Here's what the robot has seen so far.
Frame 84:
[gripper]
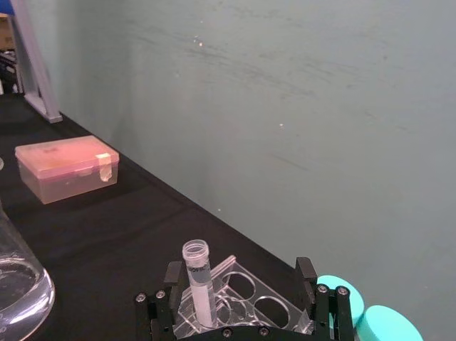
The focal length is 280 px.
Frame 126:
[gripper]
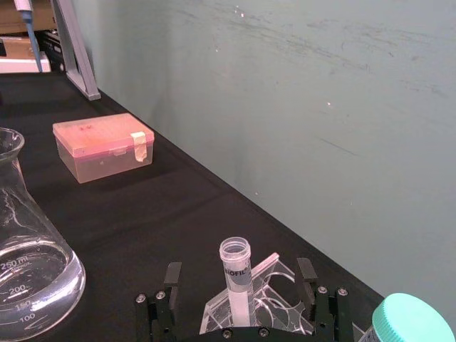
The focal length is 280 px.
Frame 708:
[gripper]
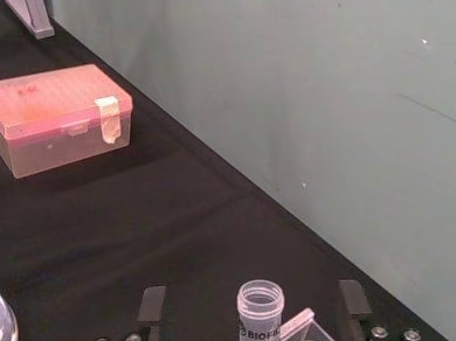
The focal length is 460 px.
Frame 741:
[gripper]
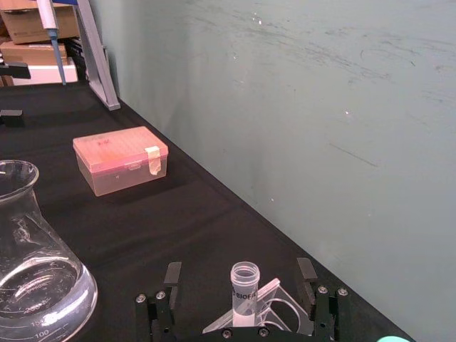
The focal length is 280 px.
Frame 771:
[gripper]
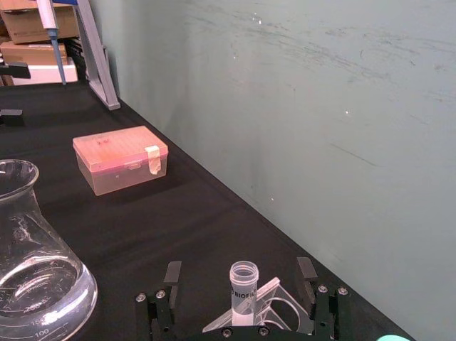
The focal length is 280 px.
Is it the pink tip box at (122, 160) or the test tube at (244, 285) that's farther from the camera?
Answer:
pink tip box
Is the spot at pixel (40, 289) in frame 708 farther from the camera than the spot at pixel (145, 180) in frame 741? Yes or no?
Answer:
No
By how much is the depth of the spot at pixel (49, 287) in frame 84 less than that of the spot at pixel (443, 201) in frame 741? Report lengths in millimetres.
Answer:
270
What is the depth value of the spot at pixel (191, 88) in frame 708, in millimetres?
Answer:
1073
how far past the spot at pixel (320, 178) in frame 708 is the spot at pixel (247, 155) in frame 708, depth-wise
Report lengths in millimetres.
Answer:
147
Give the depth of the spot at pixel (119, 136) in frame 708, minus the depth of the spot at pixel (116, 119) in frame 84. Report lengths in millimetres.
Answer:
-710
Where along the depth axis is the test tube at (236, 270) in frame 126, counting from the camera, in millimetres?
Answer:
164
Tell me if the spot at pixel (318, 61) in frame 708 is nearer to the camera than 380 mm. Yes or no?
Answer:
No
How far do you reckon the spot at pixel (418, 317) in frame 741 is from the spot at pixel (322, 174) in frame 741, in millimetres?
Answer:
384
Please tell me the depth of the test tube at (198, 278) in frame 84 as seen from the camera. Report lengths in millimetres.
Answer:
199
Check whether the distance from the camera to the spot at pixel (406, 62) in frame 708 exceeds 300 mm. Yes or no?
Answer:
Yes
